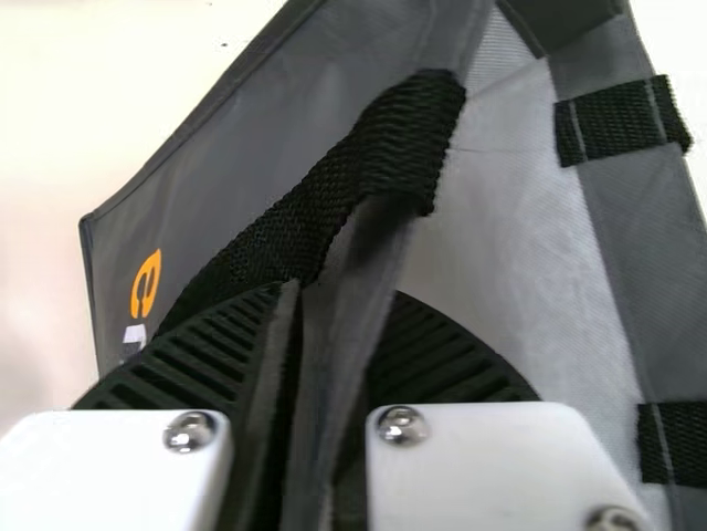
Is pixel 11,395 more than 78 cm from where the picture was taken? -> nope
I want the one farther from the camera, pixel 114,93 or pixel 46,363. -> I think pixel 114,93.
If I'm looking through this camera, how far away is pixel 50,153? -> Depth: 40.7 cm.
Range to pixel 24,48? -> 41.6 cm or so.
